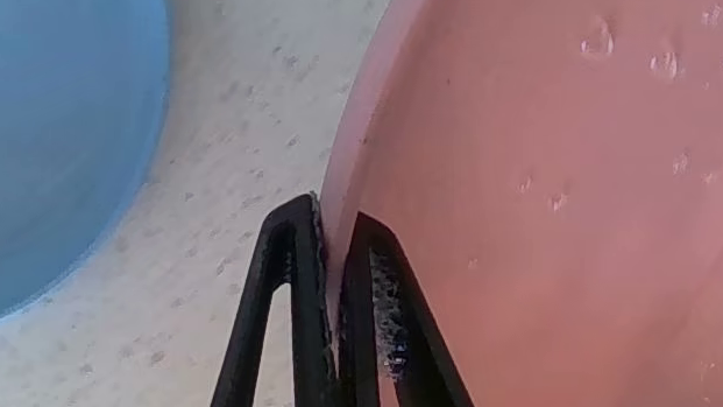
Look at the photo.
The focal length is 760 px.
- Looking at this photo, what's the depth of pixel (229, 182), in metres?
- I'd say 0.273m.
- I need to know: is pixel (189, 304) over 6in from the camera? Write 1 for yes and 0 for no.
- 1
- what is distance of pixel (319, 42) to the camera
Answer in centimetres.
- The camera is 27.4cm from pixel (319, 42).
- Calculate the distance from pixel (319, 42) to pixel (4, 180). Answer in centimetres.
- 13.1cm
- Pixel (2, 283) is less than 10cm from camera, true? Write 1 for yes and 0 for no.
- 0
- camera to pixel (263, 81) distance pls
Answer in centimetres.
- Somewhere near 27.4cm.
